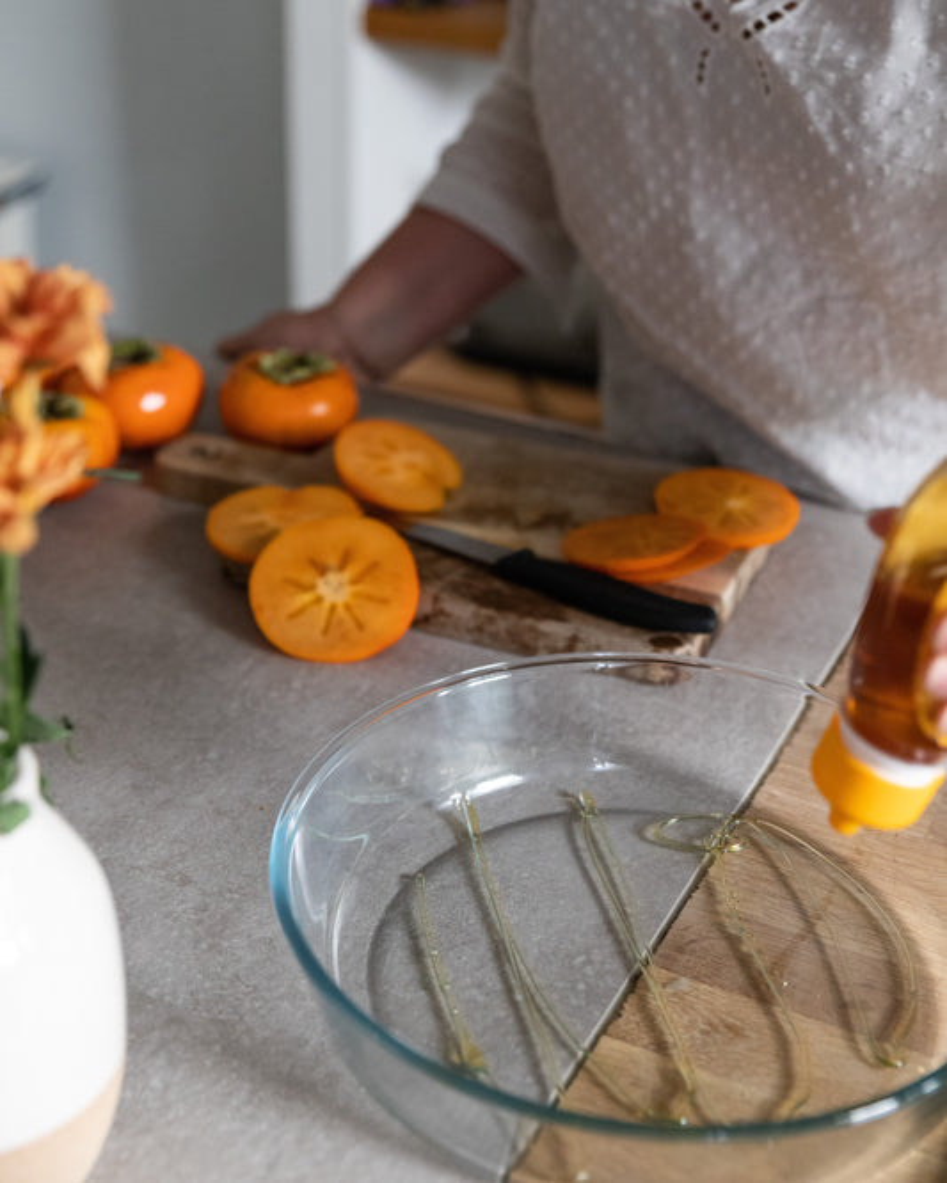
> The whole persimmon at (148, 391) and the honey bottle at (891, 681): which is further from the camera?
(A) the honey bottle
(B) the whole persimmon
(B)
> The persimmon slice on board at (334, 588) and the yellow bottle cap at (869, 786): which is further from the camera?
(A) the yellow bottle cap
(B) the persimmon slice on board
(B)
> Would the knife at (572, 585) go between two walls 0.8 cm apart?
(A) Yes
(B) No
(B)
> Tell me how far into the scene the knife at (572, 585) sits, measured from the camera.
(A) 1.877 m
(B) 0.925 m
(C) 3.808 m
(B)
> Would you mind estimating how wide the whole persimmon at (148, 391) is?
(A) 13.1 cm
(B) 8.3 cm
(B)
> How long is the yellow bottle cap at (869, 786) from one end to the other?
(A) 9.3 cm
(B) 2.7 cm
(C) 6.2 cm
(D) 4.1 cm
(D)
